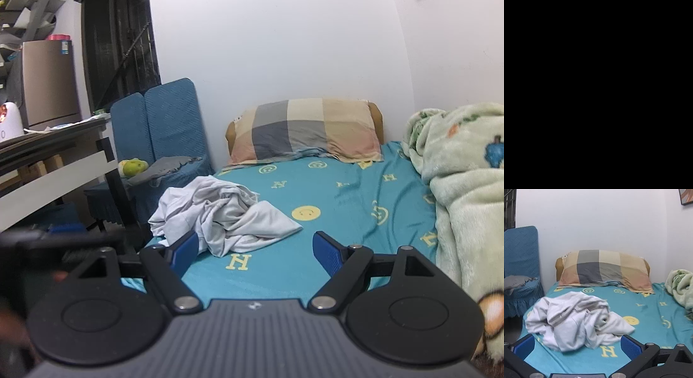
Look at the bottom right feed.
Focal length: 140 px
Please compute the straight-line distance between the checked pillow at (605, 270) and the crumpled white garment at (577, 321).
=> 742 millimeters
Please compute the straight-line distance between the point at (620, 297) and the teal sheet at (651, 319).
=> 268 millimeters
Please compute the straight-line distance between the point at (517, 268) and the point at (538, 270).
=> 213 millimeters
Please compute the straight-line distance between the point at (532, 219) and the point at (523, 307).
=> 859 millimeters
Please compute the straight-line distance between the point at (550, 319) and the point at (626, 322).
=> 254 millimeters
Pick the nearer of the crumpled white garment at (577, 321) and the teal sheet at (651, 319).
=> the crumpled white garment
